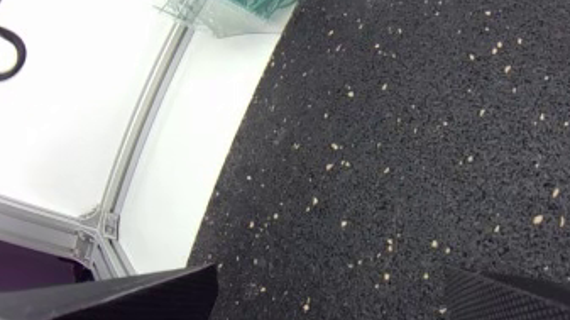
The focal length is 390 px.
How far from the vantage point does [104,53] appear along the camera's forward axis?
689mm

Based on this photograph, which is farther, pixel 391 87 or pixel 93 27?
pixel 93 27

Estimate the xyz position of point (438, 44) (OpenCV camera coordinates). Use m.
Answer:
(0.122, -0.095, 0.284)

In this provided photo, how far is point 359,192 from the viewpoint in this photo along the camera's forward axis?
11.74 inches

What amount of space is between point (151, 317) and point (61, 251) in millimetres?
744

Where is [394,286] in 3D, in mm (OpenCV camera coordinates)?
(75, 88, 249)

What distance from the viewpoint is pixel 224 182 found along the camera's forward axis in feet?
1.463

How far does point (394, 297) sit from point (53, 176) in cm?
70.0

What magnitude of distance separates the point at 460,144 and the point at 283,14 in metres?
0.309

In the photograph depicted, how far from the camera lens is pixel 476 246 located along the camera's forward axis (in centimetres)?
21.6

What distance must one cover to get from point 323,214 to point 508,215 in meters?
0.154

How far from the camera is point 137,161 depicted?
2.417ft

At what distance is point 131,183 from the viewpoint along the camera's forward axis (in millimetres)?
730

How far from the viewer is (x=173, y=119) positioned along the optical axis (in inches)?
26.02

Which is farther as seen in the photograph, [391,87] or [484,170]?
[391,87]

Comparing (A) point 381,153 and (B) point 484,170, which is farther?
(A) point 381,153

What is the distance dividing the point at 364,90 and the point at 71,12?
2.019 feet

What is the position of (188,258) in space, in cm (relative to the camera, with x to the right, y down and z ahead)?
(-12.1, 12.0, 45.7)

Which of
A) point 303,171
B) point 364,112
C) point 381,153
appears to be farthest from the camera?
point 303,171

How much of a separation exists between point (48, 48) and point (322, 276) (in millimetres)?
660

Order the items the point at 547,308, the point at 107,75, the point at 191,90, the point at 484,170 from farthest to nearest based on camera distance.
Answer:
the point at 107,75 → the point at 191,90 → the point at 484,170 → the point at 547,308

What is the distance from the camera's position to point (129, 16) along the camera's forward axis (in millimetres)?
697

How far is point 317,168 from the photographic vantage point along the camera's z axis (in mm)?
342
